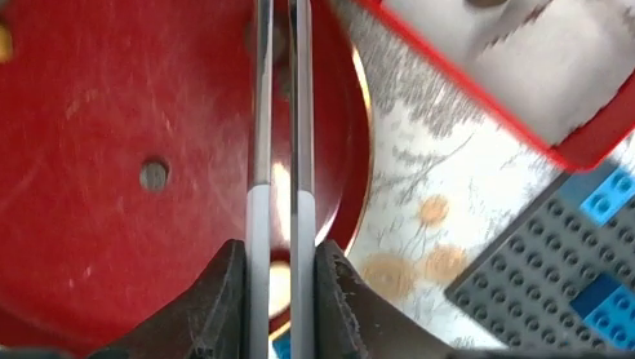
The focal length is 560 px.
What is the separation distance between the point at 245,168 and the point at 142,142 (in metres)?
0.064

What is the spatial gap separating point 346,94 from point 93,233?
0.595 ft

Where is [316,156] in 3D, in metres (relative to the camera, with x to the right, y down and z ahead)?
(-0.001, -0.014, 0.340)

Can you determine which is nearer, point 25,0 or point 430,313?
point 25,0

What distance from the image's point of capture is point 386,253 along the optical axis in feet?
1.206

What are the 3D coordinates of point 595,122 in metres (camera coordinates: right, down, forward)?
(0.152, -0.032, 0.315)

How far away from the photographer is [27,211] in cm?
34.1

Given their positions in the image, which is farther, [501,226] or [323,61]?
[501,226]

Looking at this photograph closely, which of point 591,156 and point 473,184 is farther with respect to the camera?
point 473,184

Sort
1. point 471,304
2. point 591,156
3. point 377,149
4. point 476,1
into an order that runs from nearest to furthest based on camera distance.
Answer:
point 591,156 < point 476,1 < point 377,149 < point 471,304

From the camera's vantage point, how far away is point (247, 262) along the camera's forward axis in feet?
0.407

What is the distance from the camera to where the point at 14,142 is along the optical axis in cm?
32.8

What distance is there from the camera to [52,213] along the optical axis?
343mm

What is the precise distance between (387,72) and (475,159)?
7.8cm

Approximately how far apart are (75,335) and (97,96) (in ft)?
0.541

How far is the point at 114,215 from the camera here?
13.60 inches

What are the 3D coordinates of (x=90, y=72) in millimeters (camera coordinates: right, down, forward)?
(-133, -62, 319)

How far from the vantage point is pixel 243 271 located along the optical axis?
4.66 inches

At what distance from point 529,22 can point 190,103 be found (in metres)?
0.201

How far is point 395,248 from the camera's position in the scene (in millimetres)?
367

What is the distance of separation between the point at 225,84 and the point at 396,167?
11.6cm

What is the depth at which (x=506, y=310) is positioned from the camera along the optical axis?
1.223 feet

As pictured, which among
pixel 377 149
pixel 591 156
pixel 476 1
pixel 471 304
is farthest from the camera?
pixel 471 304
